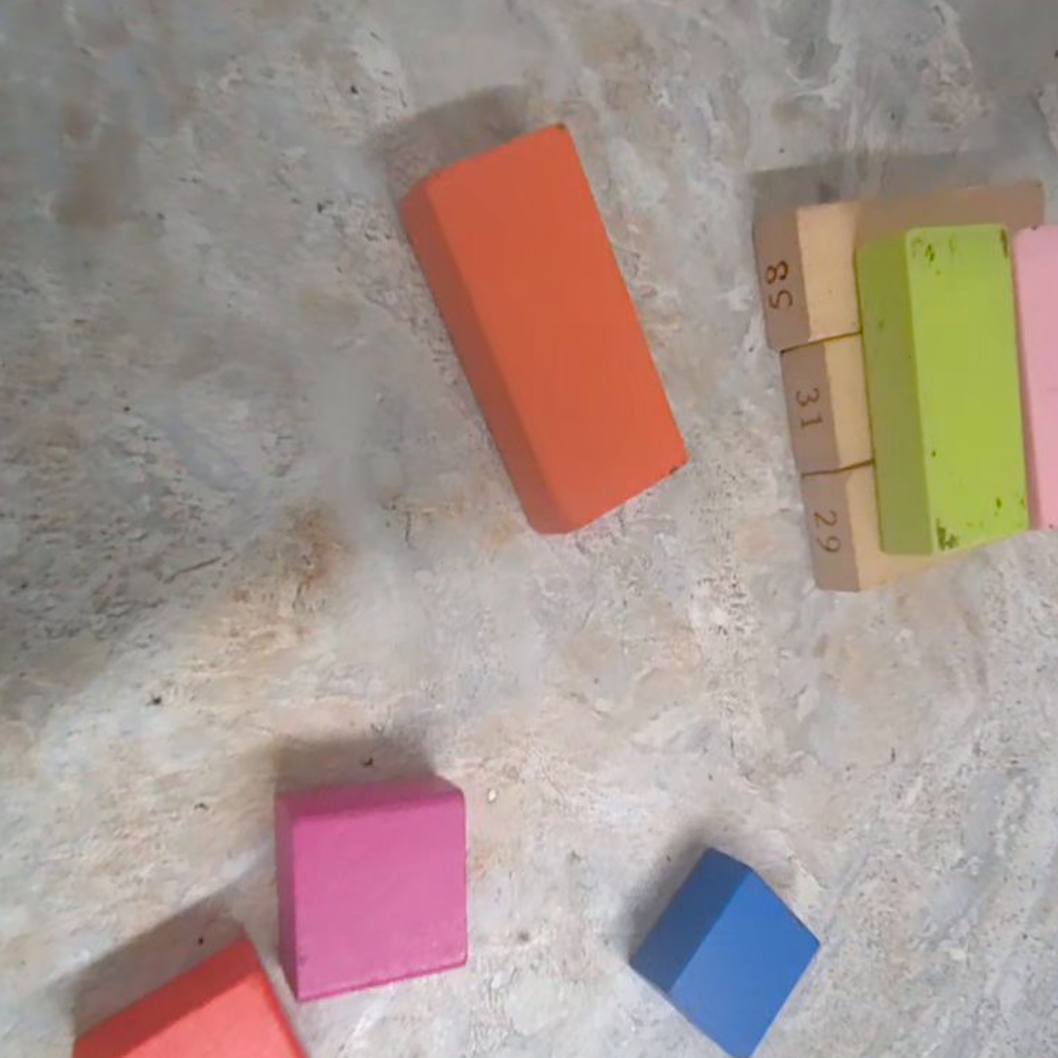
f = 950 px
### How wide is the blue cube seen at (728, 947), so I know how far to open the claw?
3.2 cm

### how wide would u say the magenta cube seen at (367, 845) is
3.1 cm

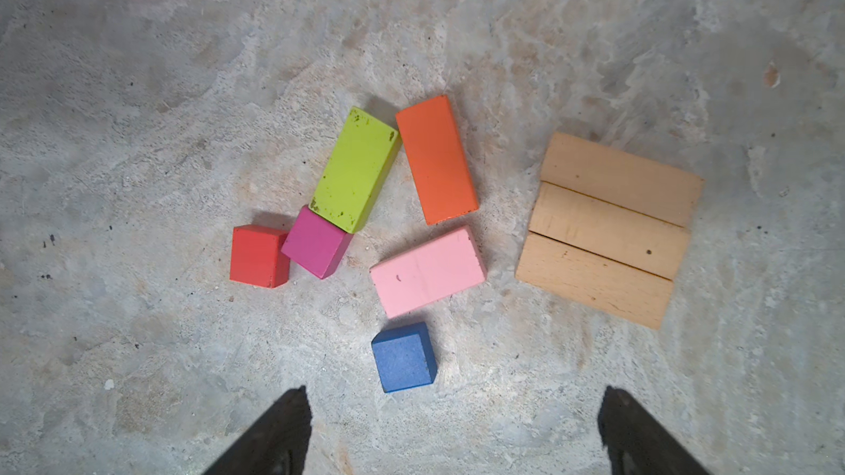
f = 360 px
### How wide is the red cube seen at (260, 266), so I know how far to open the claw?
3.3 cm

